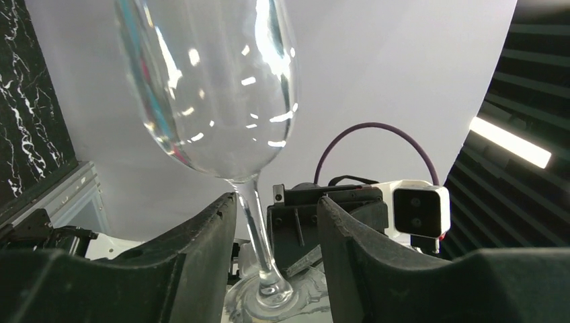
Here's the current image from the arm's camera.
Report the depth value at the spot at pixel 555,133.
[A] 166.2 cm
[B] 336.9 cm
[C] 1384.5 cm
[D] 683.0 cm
A
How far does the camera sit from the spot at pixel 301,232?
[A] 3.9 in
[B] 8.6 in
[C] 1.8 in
B
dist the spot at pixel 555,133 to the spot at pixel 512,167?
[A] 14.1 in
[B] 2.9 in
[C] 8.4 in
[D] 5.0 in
A
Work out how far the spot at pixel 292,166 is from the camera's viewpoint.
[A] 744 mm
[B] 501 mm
A
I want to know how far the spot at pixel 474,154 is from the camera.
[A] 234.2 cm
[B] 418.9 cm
A
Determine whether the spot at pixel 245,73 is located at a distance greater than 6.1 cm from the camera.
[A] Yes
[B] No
A
